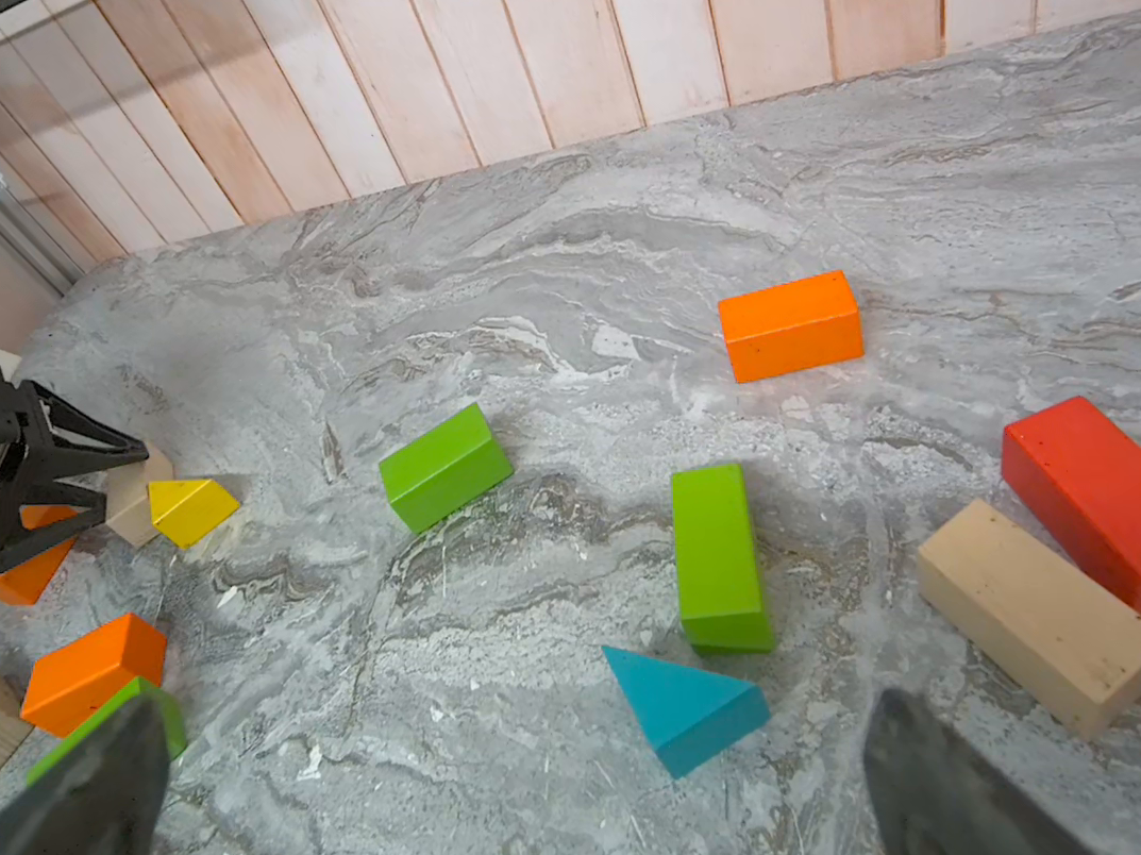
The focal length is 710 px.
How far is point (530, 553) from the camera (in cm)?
34.3
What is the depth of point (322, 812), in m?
0.299
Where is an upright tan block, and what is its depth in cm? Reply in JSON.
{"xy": [133, 498], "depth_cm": 44.3}
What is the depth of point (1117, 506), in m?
0.227
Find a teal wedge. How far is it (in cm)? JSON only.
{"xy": [687, 703], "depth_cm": 23.9}
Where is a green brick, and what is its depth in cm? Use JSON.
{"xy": [722, 556], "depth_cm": 26.9}
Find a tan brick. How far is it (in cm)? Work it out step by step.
Location: (1041, 615)
Edge pixels: (993, 661), (1077, 569)
Apparent size = sqrt((1077 - 993)^2 + (661 - 569)^2) = 125 px
Physical size ≈ 3.7 cm
Distance = focal length * physical size / apparent size = 710 * 3.7 / 125 = 21.0 cm
